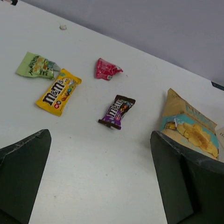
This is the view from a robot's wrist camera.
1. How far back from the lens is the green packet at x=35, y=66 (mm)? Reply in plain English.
In camera coordinates, the green packet at x=35, y=66 has a depth of 471 mm.
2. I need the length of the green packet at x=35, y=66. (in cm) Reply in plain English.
Lengthwise, the green packet at x=35, y=66 comes in at around 9.5 cm.
